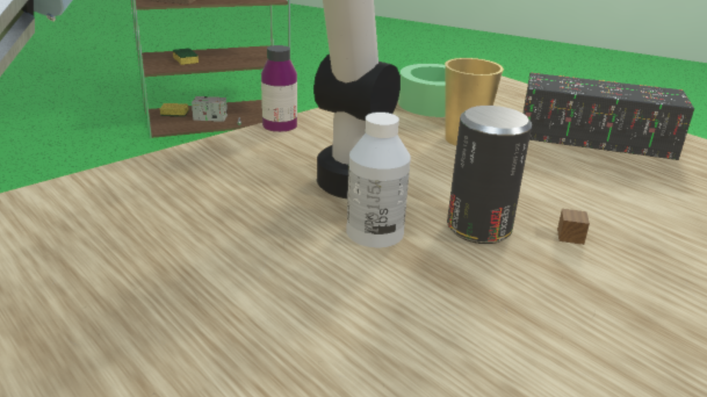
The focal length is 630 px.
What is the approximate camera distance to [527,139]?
575mm

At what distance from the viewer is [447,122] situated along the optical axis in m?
0.82

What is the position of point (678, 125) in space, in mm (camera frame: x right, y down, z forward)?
(410, -92, 792)

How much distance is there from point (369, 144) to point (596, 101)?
0.39m

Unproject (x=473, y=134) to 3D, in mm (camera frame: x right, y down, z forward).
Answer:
(108, -58, 568)

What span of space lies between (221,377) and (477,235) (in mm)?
282

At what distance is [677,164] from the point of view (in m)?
0.80

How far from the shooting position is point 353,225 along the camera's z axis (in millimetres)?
604

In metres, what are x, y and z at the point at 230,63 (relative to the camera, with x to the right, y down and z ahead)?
(-0.470, -0.517, 2.398)

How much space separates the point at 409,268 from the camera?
0.57 meters

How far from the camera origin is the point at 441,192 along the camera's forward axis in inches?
27.93

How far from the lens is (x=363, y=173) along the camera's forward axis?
57.1 cm

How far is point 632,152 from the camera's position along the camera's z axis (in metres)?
0.82

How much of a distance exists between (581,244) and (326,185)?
0.27m

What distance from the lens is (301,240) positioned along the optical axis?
1.999 feet
